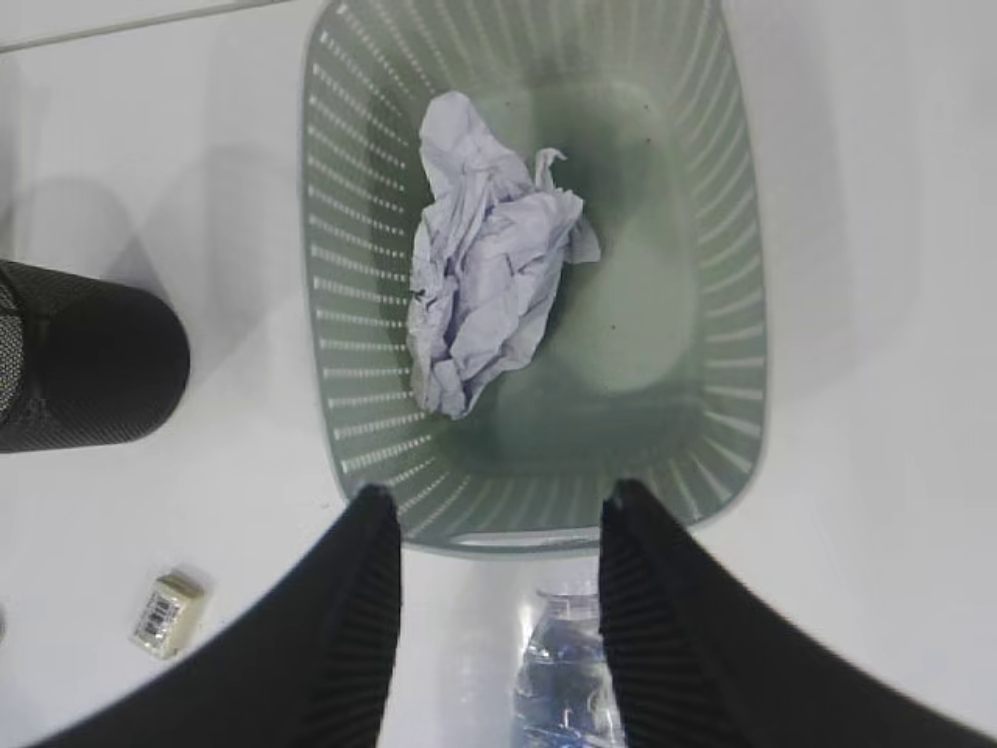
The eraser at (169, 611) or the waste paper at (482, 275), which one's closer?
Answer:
the waste paper
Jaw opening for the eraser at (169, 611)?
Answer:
around 0.025 meters
